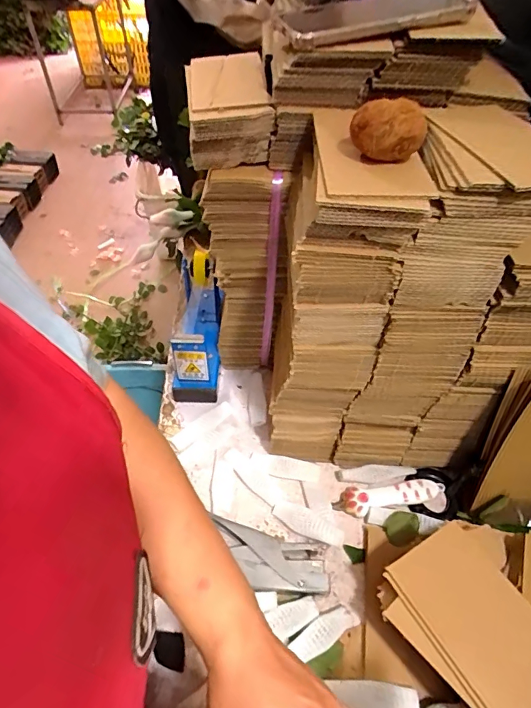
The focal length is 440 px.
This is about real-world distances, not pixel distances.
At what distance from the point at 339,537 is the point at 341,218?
332 mm

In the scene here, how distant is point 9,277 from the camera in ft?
0.68

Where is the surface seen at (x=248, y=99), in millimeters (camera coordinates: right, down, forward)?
(-16, -239, 409)

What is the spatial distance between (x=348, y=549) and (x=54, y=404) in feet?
1.30

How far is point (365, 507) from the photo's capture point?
504 mm

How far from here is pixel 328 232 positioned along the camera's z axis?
1.076 ft

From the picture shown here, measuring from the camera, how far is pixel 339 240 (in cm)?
33.4

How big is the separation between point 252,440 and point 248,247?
0.25 metres

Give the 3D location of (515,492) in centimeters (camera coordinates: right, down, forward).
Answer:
(27.0, 14.9, 47.0)

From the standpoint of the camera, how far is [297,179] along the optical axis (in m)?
0.43

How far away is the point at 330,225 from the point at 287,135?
0.15 metres

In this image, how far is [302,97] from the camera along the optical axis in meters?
0.39

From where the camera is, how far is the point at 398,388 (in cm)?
43.6

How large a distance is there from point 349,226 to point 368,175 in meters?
0.04

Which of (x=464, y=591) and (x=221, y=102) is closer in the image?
(x=464, y=591)

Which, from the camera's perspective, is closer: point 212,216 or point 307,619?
point 307,619

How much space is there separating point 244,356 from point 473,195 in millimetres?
388

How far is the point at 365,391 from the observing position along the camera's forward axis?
0.44 meters

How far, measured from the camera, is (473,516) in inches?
19.26

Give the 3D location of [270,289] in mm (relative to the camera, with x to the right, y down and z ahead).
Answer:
(7, -80, 541)

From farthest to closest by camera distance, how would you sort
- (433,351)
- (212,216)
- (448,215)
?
(212,216) → (433,351) → (448,215)

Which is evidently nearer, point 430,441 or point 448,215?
point 448,215

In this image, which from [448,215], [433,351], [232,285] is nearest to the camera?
[448,215]
